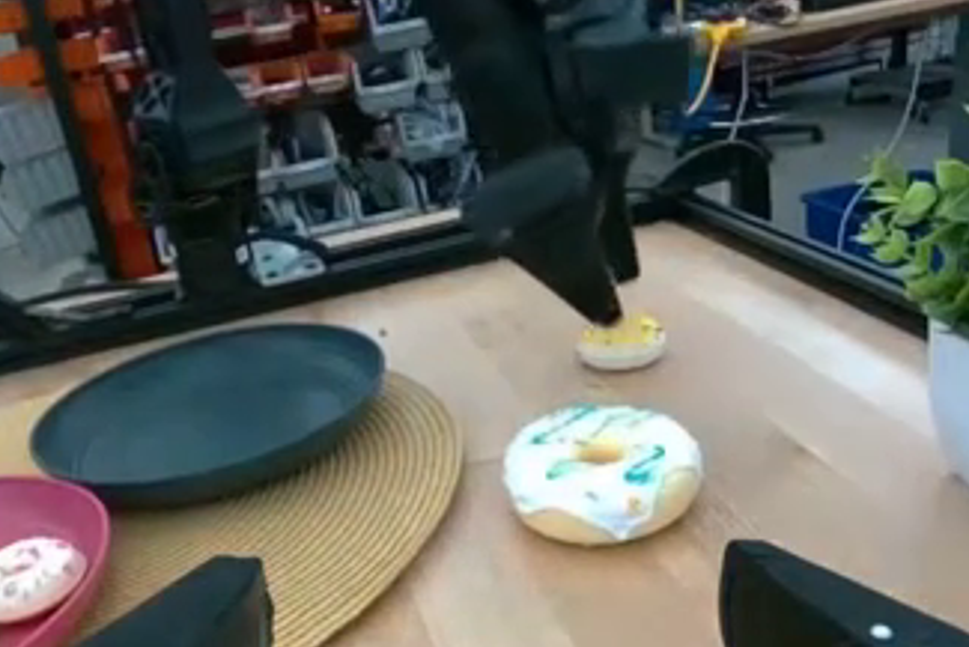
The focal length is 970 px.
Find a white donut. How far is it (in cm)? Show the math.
Position in the image: (603, 457)
Edges: (505, 475), (699, 475)
Apparent span = 699 - 505 = 194 px
True span: about 7.8 cm
Distance from the camera = focal length * true span / apparent span = 970 * 7.8 / 194 = 39.0 cm
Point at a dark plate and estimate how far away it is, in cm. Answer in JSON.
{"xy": [207, 418], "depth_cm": 55.7}
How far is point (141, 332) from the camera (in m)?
0.76
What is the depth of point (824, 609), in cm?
8.5
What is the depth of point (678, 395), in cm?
49.9
